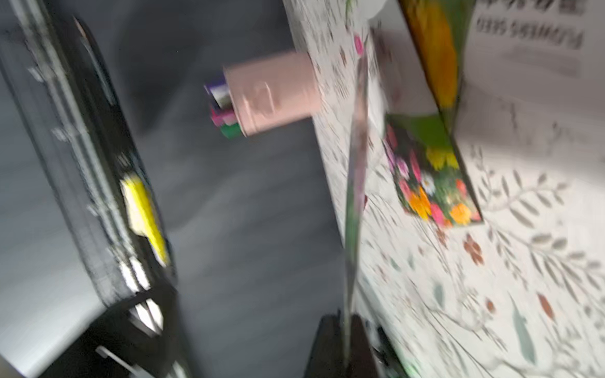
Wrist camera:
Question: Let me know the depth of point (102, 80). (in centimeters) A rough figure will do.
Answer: 47 centimeters

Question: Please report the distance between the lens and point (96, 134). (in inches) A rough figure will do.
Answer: 24 inches

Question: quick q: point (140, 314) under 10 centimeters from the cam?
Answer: Nope

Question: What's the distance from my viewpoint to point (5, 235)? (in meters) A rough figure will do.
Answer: 0.64 meters

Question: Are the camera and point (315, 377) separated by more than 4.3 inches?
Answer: Nope

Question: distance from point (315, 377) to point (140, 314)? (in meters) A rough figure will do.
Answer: 0.20 meters

